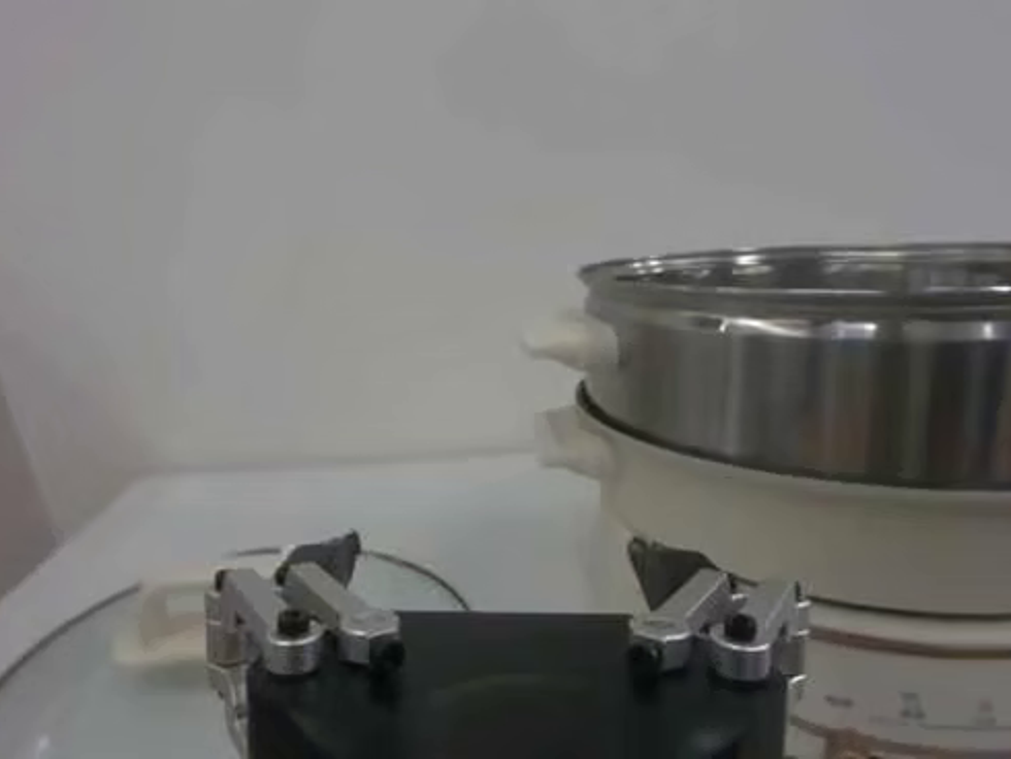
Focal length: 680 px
[INFO] the white handle at x=576, y=341 observed depth (centimeters): 34
[INFO] width of the white handle at x=576, y=341 in scene (centimeters): 5
